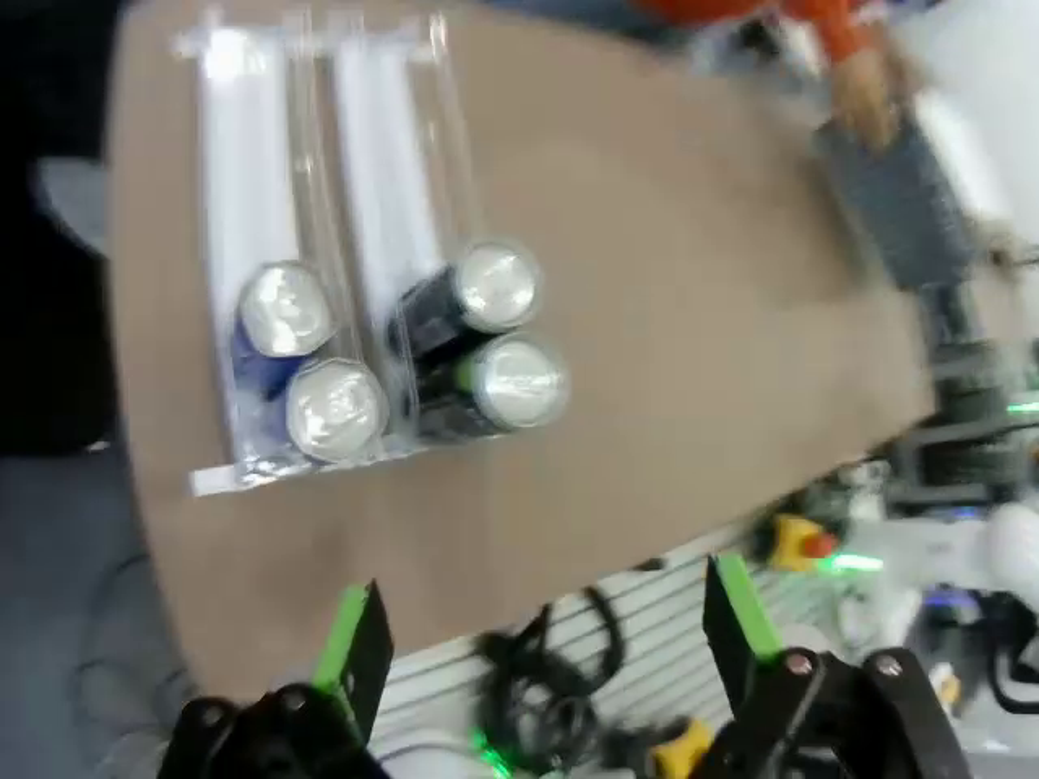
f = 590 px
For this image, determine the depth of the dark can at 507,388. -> 32.5 centimetres
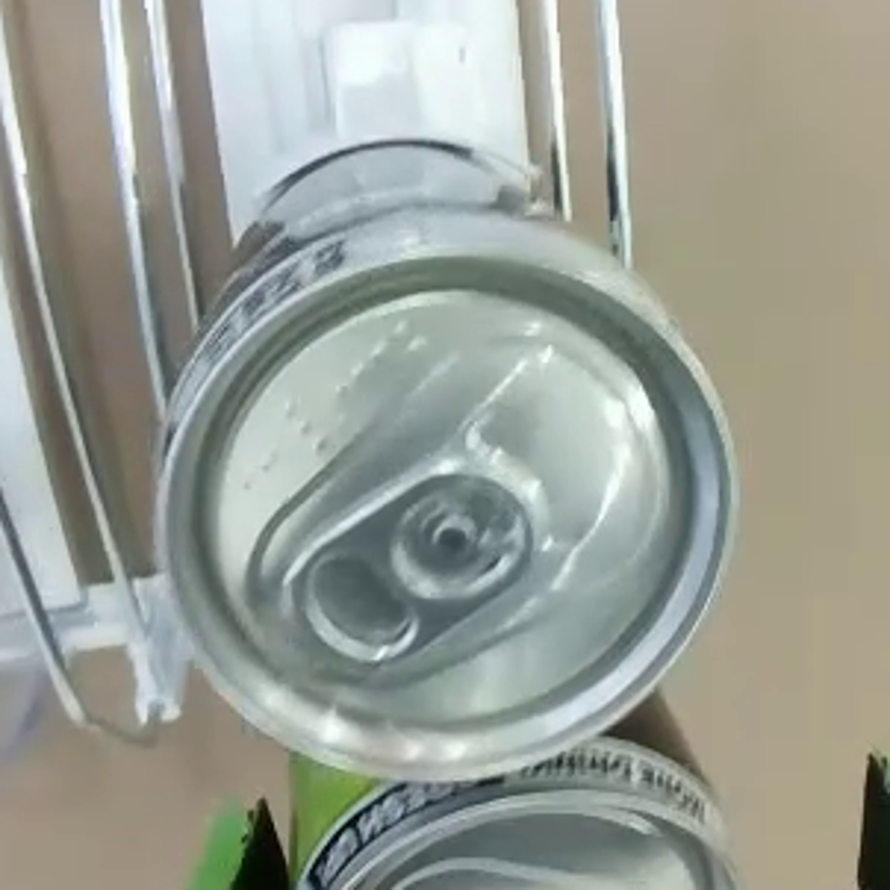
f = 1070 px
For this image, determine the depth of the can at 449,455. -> 9.7 centimetres
